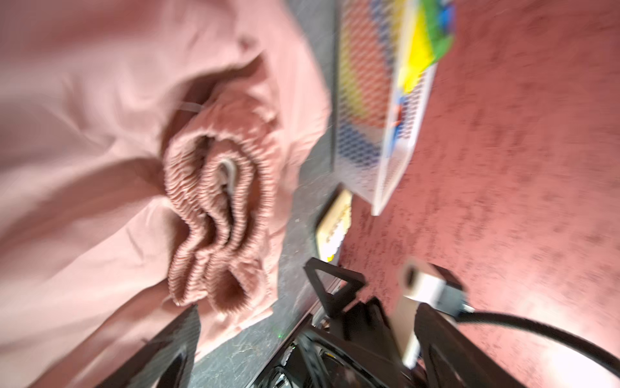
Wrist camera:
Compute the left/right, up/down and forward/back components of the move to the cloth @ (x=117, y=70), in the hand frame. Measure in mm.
87 millimetres left, 90 millimetres up and 54 millimetres forward
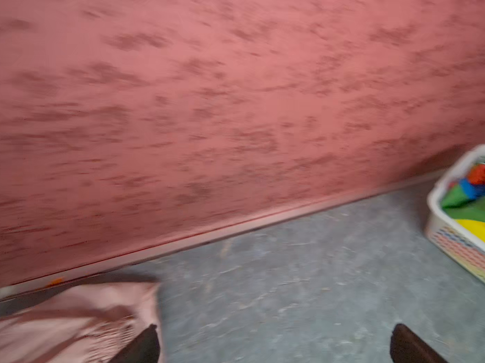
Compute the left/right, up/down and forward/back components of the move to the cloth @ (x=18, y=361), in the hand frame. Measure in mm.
316 millimetres left, 204 millimetres down and 119 millimetres forward
